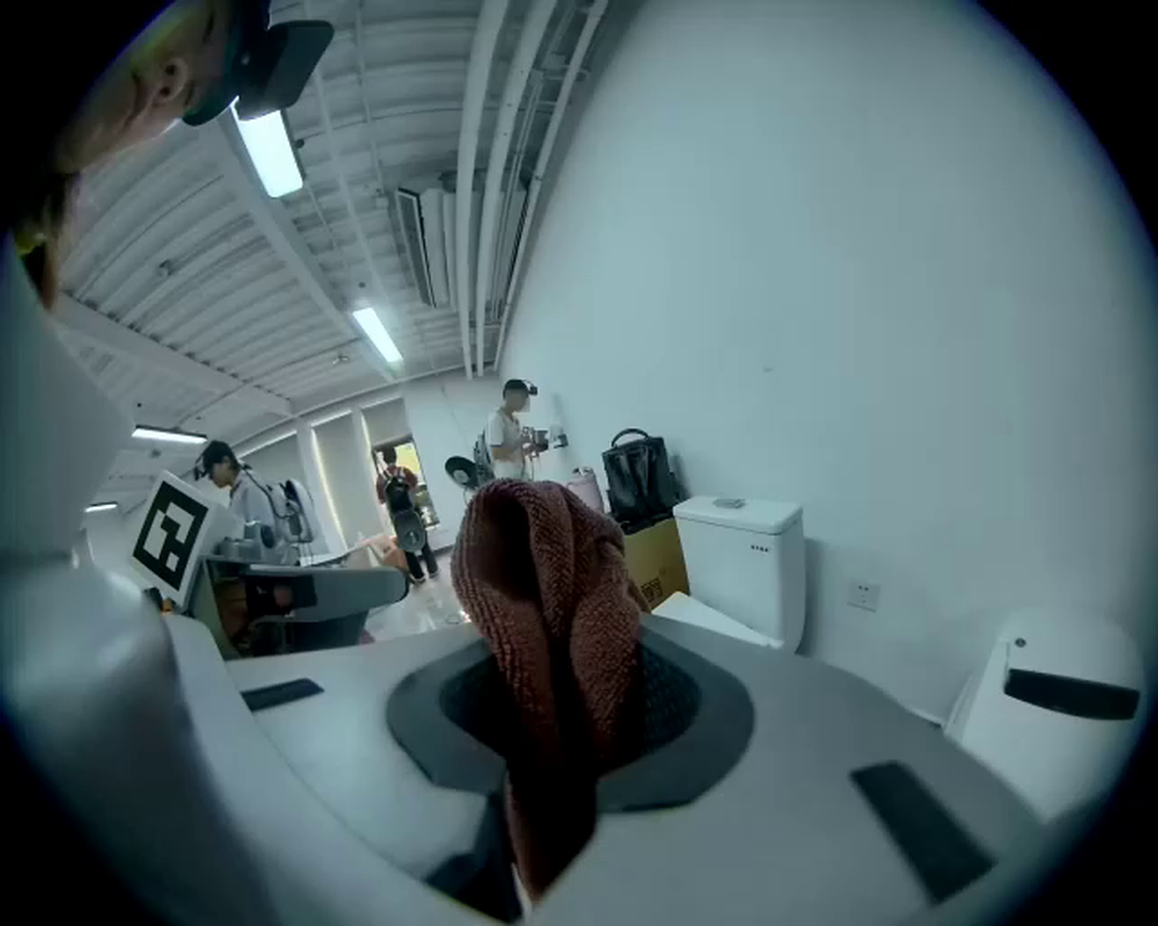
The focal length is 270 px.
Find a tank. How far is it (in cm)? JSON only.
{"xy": [742, 545], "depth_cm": 60.2}
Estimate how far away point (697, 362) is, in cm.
83.6
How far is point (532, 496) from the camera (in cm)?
8.4
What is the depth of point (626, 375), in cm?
121.5
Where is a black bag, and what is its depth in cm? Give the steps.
Location: (641, 483)
Opposite edges: (608, 481), (669, 468)
Span in the image = sqrt((669 - 608)^2 + (481 - 468)^2) = 62 px
True span: about 23.1 cm
Distance from the camera = focal length * true span / span in the image = 270 * 23.1 / 62 = 100.6 cm
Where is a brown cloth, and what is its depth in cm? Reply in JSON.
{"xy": [545, 583], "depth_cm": 7.7}
